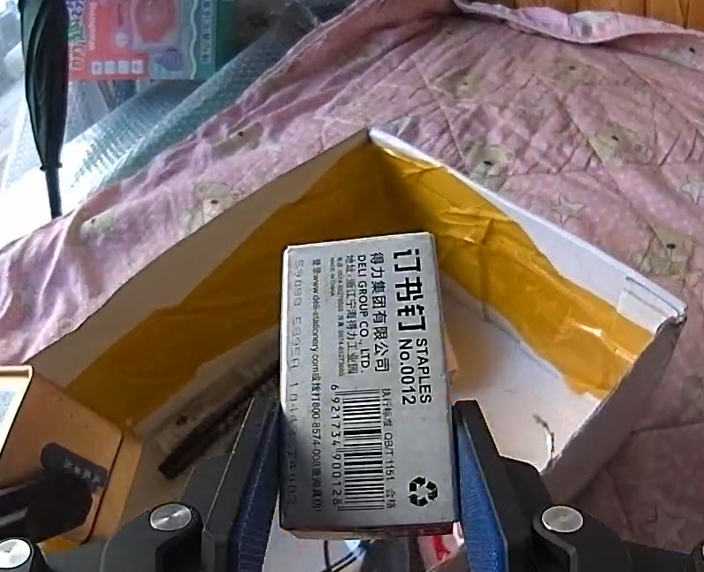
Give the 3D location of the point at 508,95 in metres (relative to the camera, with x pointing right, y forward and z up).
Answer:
(0.159, 0.513, 0.193)

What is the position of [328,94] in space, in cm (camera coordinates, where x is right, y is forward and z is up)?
(-2.7, 60.2, 22.1)

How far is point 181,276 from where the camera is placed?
31.3 centimetres

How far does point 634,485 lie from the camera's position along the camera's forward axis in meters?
0.270

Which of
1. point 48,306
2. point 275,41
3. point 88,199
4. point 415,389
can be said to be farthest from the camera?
point 275,41

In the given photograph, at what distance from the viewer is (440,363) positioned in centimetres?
11.5

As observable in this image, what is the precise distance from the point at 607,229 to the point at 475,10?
1.288 feet

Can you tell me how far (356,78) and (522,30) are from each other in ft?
0.740

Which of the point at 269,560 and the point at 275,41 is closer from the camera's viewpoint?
the point at 269,560

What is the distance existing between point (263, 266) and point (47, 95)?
45.2 cm

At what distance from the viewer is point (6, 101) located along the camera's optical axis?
3.378 m

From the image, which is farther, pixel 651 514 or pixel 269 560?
pixel 269 560

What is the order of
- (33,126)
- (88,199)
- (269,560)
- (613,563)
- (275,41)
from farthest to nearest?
(275,41) → (33,126) → (88,199) → (269,560) → (613,563)

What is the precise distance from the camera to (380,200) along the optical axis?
0.373 m

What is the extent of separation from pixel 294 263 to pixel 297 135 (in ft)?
1.375

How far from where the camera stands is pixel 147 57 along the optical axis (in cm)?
69.5

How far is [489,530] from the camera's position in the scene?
0.265 feet

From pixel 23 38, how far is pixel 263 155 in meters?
0.409

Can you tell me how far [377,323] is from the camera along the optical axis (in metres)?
0.121

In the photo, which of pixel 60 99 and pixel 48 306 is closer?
pixel 48 306

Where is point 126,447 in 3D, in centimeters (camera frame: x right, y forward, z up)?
(-7.5, 16.5, -5.4)

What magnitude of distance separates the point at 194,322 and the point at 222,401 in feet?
0.208

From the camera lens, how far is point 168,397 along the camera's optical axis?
353mm
